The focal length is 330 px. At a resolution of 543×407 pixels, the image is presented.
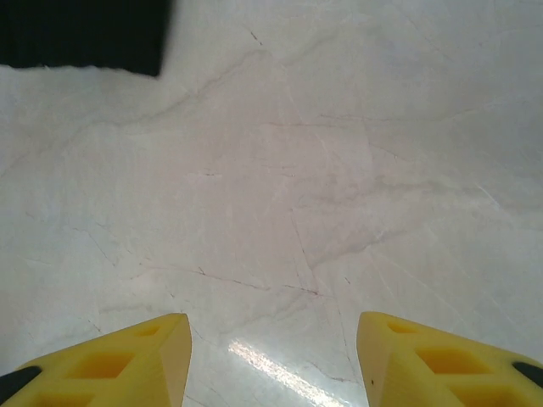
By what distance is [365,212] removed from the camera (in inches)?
8.11

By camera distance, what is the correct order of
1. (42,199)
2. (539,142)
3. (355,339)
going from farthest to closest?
(42,199), (355,339), (539,142)

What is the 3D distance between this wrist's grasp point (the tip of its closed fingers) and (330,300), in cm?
12.8

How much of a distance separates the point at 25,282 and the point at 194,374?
11.15 inches

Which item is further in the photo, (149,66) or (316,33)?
(149,66)

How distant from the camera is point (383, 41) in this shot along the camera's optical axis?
20.9cm

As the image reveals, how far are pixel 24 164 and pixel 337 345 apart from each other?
451 millimetres

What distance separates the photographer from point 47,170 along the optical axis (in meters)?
0.40

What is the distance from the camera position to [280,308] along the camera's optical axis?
0.23m

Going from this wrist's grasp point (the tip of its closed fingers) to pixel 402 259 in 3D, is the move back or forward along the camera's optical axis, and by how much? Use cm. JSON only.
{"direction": "forward", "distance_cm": 10.0}

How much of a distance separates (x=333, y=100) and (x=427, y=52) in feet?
0.20

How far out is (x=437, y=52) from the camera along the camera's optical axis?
0.19 meters

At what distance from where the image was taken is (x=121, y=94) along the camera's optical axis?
0.34 m

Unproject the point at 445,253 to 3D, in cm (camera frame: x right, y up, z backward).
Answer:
(9.8, -2.7, -18.2)

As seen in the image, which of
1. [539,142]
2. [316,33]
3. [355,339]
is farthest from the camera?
[316,33]

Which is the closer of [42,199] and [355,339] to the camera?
[355,339]

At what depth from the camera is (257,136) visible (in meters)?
0.25

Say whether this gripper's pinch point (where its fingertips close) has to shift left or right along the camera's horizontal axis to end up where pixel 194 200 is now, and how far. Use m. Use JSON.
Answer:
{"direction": "left", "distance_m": 0.062}

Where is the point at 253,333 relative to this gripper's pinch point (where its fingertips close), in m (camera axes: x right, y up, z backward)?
(-0.012, -0.057, -0.145)

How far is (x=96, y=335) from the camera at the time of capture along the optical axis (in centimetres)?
32.8

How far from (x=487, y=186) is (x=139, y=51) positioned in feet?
1.05

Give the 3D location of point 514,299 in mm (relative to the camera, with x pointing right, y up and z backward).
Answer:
(124, -48, -165)

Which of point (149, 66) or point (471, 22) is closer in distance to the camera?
point (471, 22)

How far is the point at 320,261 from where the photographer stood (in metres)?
0.22

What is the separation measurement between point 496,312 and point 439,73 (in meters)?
0.13

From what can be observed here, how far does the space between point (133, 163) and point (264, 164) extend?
14.8cm

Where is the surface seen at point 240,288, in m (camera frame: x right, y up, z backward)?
(-0.020, -0.062, -0.247)
